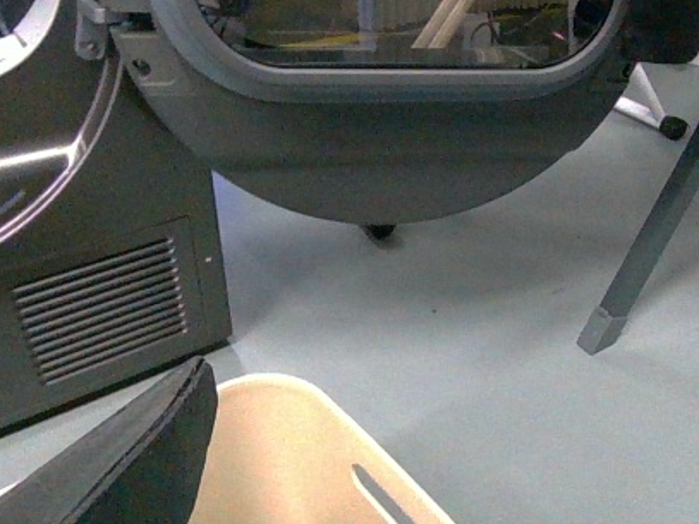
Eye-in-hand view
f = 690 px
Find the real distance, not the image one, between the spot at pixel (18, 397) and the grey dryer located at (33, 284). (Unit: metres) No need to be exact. Somewhere around 0.14 metres.
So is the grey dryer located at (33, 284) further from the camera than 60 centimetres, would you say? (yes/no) yes
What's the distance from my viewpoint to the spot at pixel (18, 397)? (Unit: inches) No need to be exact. Its depth is about 31 inches.
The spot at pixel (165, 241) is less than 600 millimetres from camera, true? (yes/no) no
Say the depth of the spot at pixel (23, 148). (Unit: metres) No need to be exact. About 0.68 metres from the camera.
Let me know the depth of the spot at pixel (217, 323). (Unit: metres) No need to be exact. Roughly 0.86 metres.
